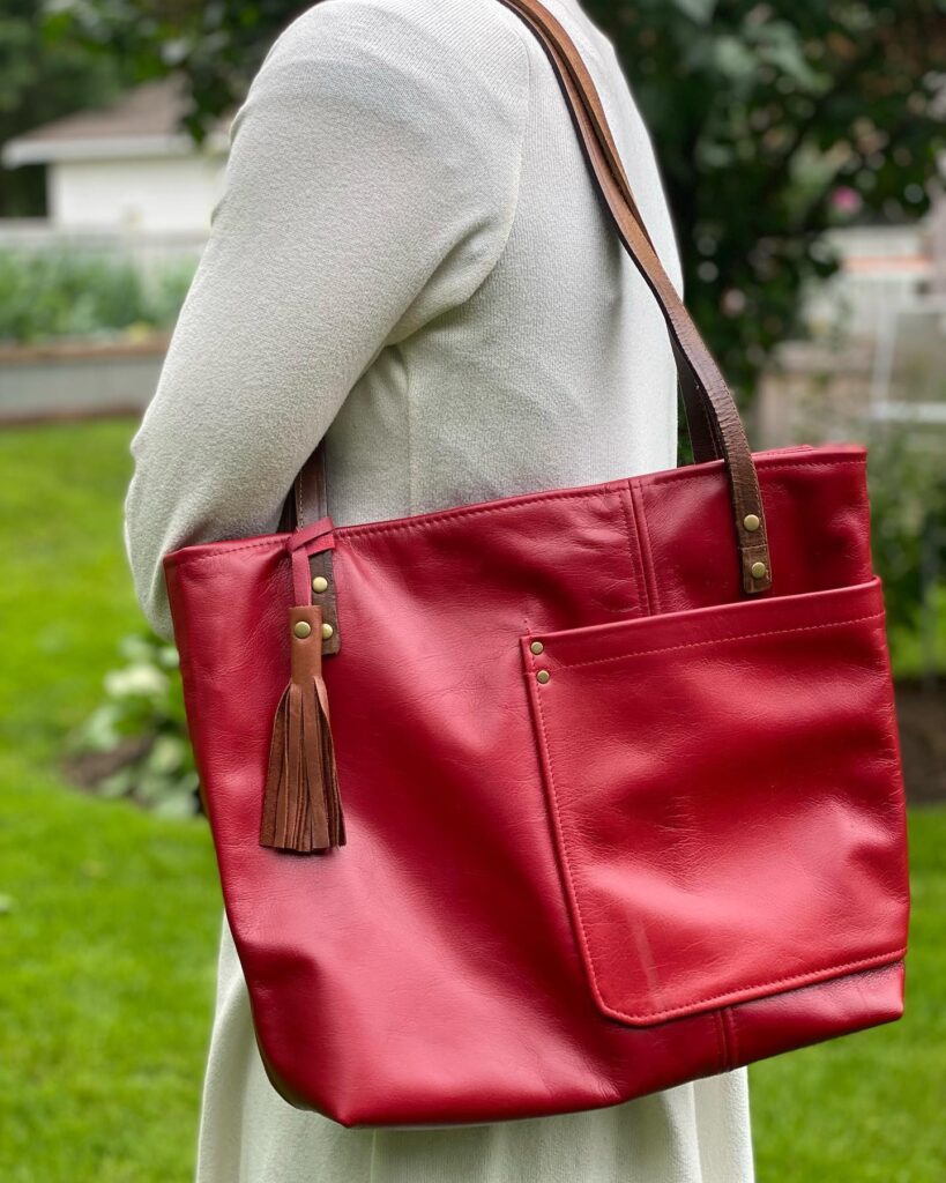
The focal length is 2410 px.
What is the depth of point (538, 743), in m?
1.167
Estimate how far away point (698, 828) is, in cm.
119.1
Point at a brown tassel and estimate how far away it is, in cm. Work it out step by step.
Pixel: (302, 751)
Endpoints: (302, 850), (306, 604)
Apparent size = √((306 - 302)² + (850 - 604)²) = 246 px
Actual size ≈ 11.8 cm
Distance from the camera = focal length · actual size / apparent size = 2410 · 11.8 / 246 = 115.6 cm
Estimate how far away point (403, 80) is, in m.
1.163
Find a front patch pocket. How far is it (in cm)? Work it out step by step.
Pixel: (724, 796)
Endpoints: (720, 1005), (728, 604)
Apparent size = √((728 - 720)² + (1005 - 604)²) = 401 px
Actual size ≈ 19.8 cm
Distance from the camera = focal length · actual size / apparent size = 2410 · 19.8 / 401 = 119.0 cm
